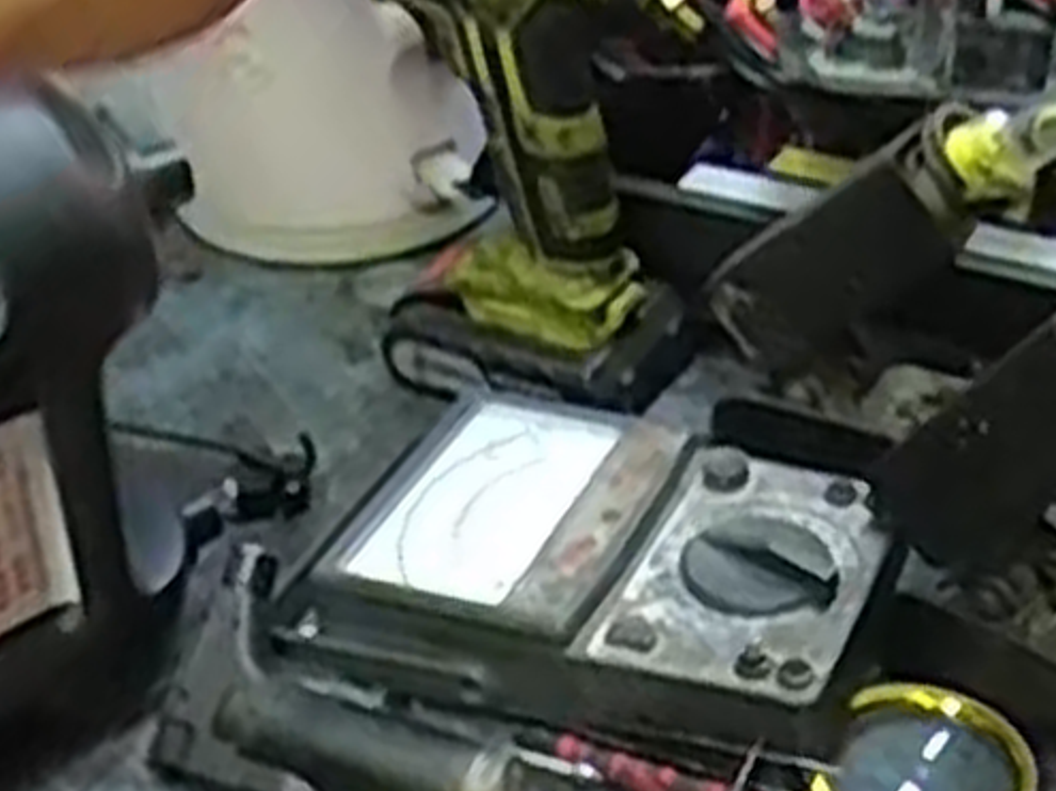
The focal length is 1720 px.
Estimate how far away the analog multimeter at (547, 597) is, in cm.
56.1
